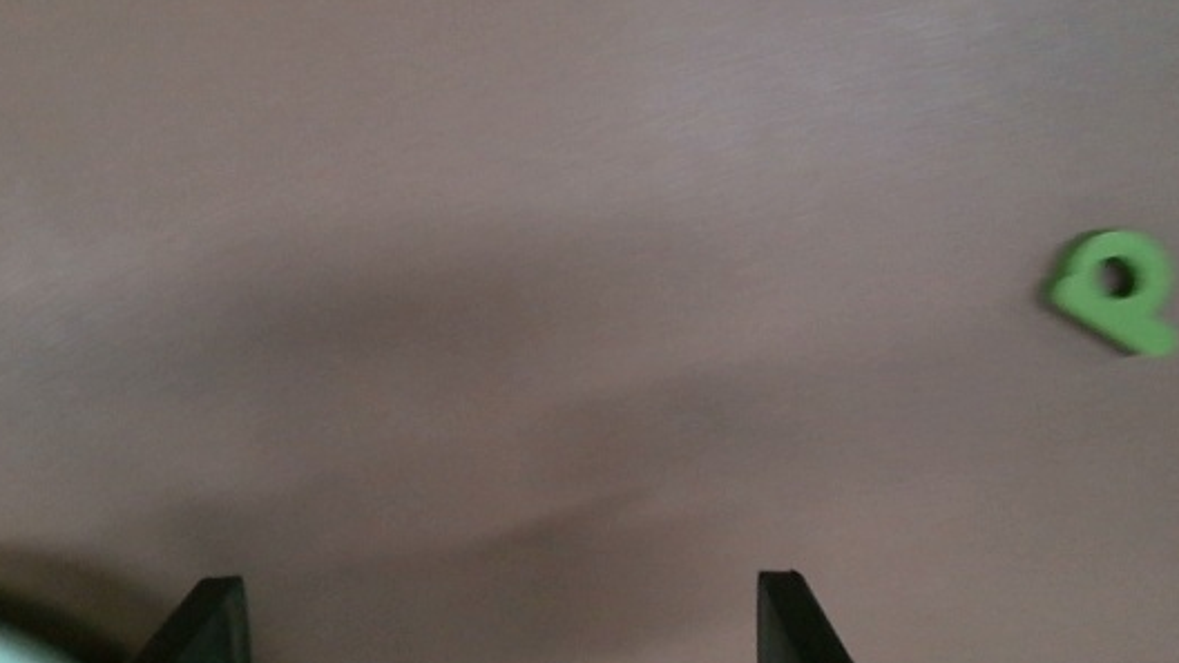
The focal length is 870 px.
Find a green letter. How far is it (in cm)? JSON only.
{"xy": [1115, 289], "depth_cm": 22.2}
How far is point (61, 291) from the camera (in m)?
0.23
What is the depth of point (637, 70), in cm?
21.9
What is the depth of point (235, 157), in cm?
22.2
